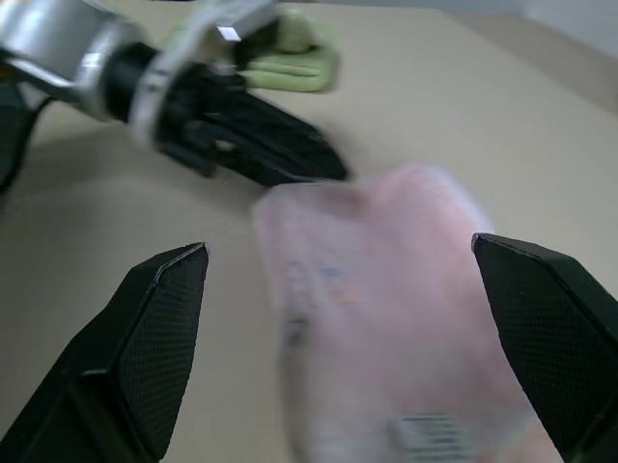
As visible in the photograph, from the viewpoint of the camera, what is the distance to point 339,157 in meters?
0.198

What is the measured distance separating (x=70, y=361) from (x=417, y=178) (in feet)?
0.725

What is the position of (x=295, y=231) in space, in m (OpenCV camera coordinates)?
(-0.005, 0.000, 0.223)

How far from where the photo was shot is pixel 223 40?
7.98 inches

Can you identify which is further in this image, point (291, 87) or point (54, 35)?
point (291, 87)

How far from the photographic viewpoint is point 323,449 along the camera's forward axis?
0.467ft

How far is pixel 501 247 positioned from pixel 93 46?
0.699ft

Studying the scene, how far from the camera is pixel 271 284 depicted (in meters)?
0.197

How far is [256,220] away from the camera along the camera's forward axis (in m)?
0.231

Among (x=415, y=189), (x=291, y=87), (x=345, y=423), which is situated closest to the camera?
(x=345, y=423)

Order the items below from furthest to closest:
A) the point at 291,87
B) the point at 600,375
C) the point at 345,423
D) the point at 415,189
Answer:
1. the point at 291,87
2. the point at 415,189
3. the point at 345,423
4. the point at 600,375

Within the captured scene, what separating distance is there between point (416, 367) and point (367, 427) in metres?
0.036

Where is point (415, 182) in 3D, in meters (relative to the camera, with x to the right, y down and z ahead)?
(0.071, -0.031, 0.241)

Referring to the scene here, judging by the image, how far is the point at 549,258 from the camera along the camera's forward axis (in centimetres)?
7.5

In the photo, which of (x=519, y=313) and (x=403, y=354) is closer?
(x=519, y=313)

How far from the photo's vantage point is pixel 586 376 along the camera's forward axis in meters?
0.063

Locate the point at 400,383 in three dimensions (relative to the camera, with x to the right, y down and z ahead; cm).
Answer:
(4.1, 6.6, 16.3)

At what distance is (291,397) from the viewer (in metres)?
0.155

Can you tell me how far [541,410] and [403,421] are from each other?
86mm

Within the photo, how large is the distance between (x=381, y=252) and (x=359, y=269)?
20 millimetres

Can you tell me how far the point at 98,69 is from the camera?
0.196 m

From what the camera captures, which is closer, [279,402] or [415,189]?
[279,402]
